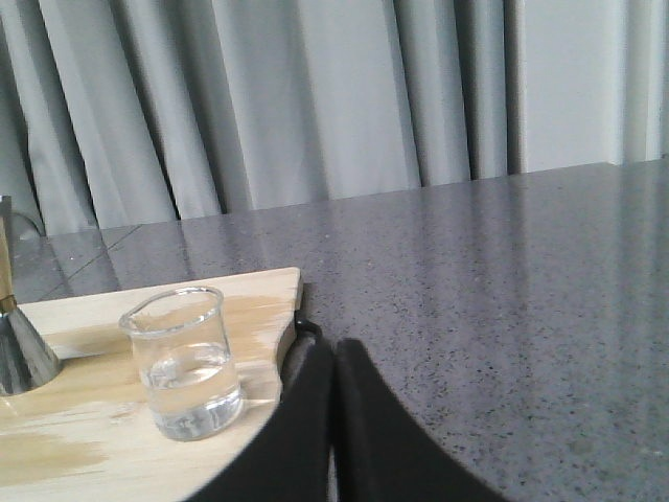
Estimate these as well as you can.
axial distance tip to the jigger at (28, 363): 17.4 centimetres.
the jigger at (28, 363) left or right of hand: Left.
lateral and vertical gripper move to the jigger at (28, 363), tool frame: Left 18.8 centimetres, then down 11.1 centimetres.
